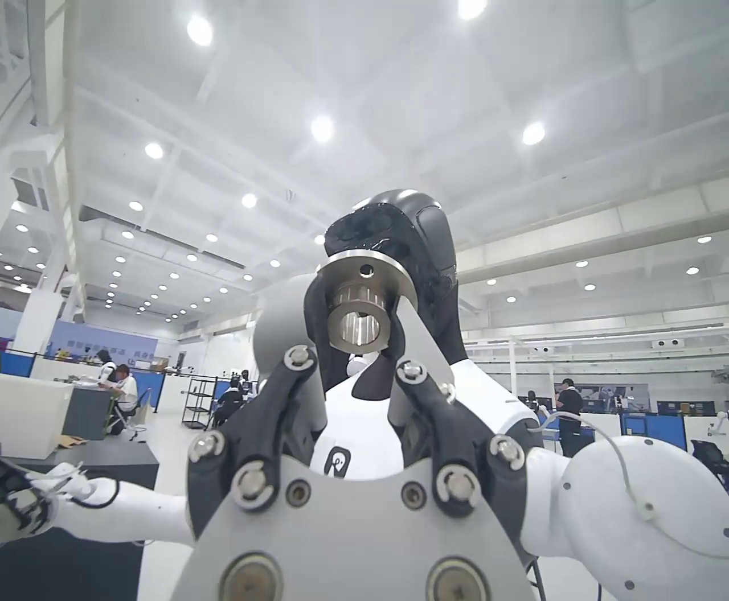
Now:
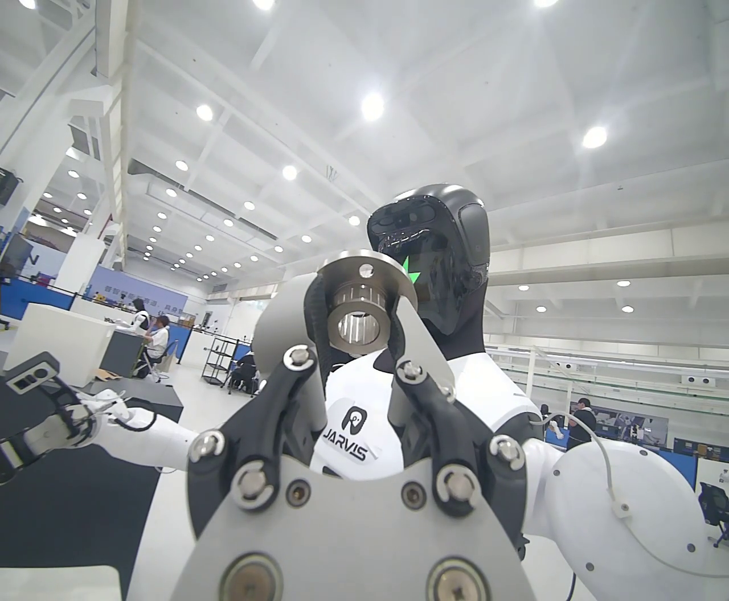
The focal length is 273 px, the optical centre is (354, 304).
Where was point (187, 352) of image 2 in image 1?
[163, 399]
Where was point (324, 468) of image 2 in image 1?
hidden
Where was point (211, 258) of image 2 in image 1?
[178, 296]
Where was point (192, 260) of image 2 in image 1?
[158, 301]
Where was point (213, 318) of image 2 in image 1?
[188, 359]
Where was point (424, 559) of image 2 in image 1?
on the gripper
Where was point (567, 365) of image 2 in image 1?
[544, 349]
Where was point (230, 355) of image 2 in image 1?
[210, 395]
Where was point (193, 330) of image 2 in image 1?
[167, 374]
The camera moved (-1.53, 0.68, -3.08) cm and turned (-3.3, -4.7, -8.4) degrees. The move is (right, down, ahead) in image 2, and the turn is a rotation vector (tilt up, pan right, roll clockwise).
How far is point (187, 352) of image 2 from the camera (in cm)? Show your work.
Match in image 1: (163, 399)
Lens distortion: too large to triangulate
Depth ≈ 582.0 cm
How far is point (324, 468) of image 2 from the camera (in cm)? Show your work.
Match in image 1: hidden, so can't triangulate
Depth ≈ 32.8 cm
